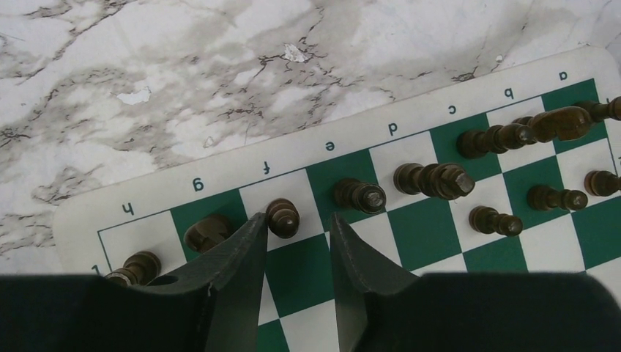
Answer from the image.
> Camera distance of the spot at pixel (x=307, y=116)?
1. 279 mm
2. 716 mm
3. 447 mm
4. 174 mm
4
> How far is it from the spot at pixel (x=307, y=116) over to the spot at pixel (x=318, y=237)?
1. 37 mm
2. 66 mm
2
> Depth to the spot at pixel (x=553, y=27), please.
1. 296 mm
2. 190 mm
2
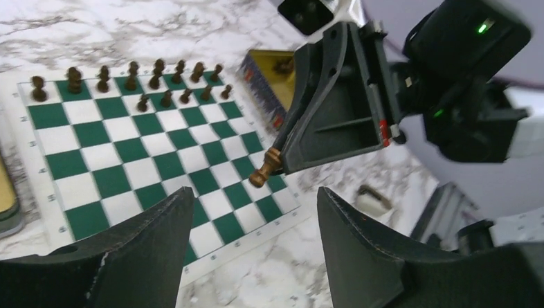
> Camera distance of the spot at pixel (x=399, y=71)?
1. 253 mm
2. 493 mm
1
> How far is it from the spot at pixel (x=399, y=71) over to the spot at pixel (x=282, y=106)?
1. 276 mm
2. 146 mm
1
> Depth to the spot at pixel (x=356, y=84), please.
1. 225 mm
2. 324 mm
1
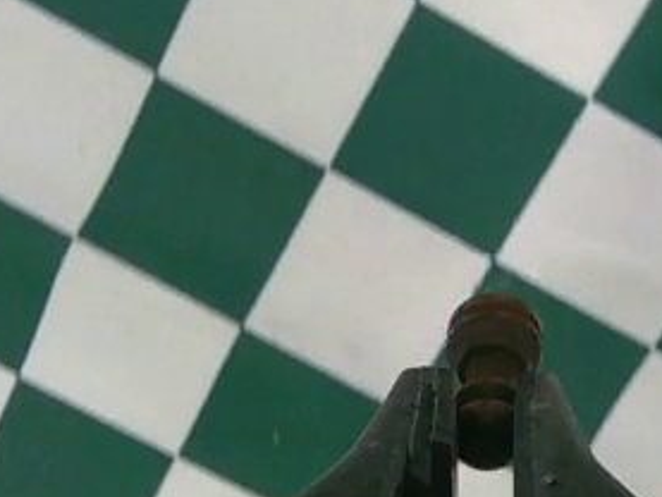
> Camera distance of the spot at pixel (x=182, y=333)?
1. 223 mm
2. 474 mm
1
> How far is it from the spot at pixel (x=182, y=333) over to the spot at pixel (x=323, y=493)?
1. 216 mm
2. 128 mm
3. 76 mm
2
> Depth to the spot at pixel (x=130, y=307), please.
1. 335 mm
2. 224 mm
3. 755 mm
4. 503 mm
2
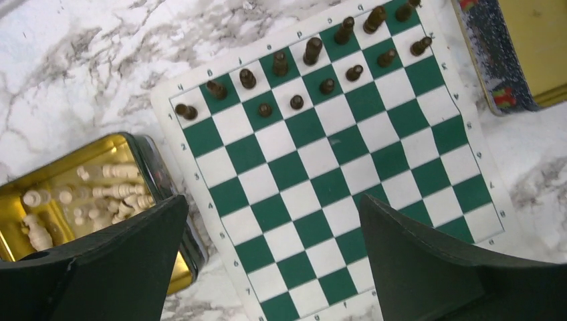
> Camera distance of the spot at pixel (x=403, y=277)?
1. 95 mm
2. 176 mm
1
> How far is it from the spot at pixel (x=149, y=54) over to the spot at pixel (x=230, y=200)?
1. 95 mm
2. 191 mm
2
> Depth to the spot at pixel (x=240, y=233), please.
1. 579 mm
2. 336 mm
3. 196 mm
2
